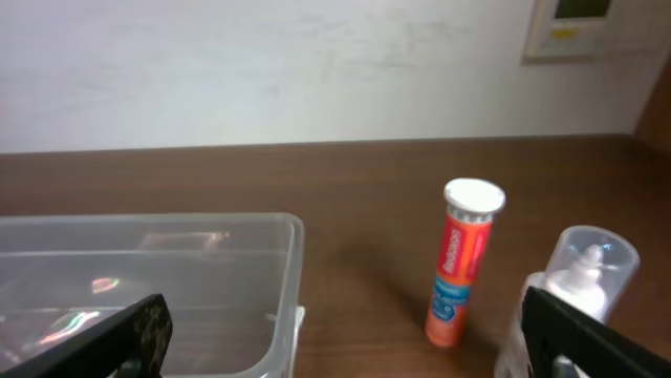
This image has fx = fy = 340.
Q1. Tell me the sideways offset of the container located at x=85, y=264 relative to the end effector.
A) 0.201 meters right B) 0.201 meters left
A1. B)

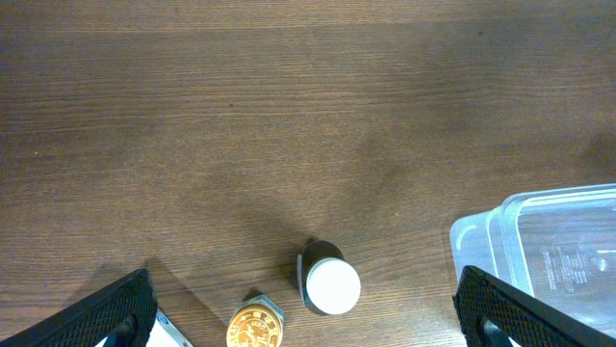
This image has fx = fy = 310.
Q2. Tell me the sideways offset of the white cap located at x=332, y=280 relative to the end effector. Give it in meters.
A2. 0.015 meters right.

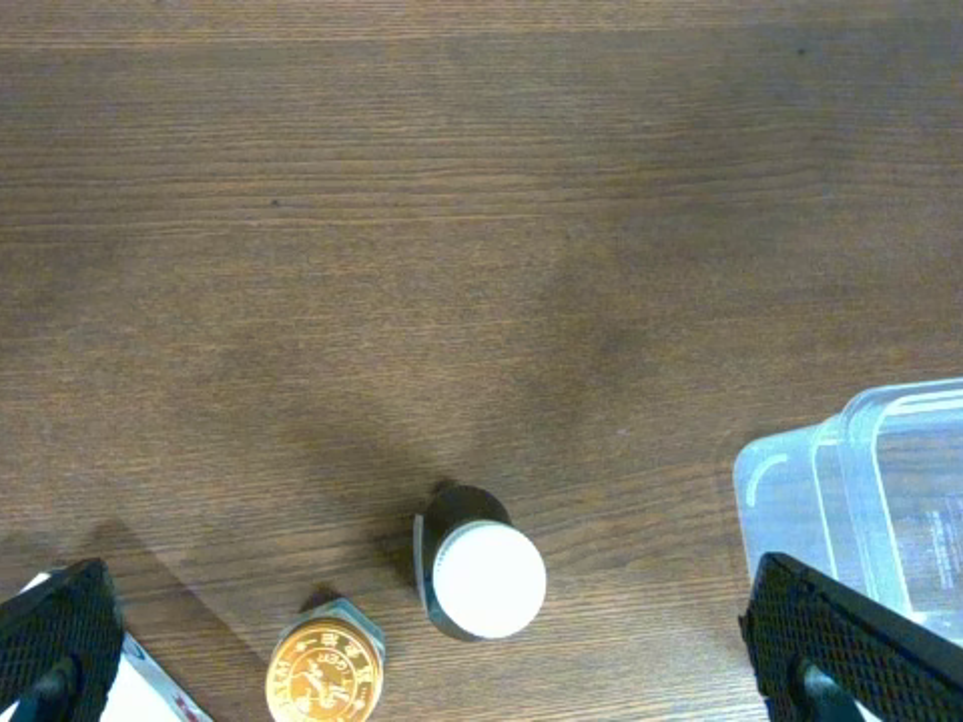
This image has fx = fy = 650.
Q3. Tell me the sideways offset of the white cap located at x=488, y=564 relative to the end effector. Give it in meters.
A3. 0.014 meters right.

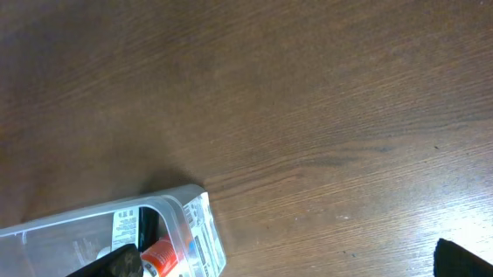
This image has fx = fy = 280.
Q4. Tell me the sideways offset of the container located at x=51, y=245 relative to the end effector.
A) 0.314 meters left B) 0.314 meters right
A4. A)

